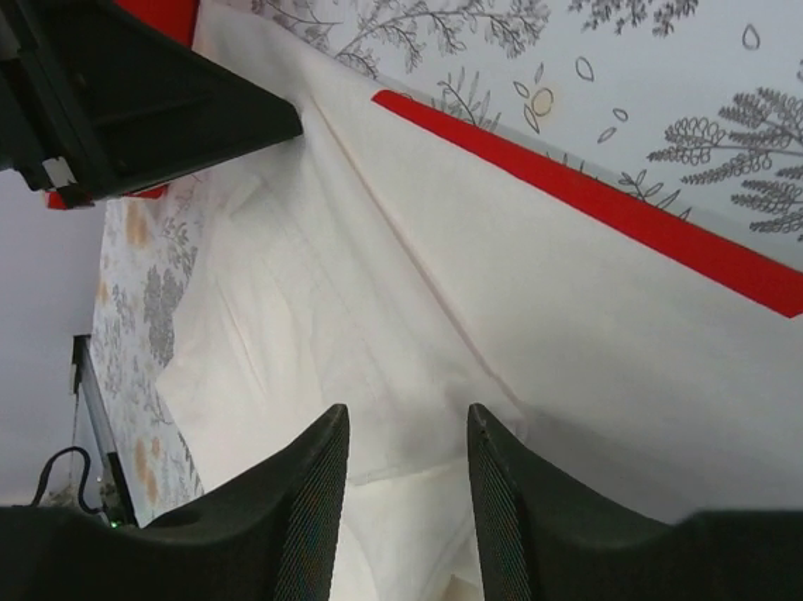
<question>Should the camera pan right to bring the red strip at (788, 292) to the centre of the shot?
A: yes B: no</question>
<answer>A: yes</answer>
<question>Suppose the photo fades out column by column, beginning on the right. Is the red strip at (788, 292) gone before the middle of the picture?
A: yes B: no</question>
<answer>A: yes</answer>
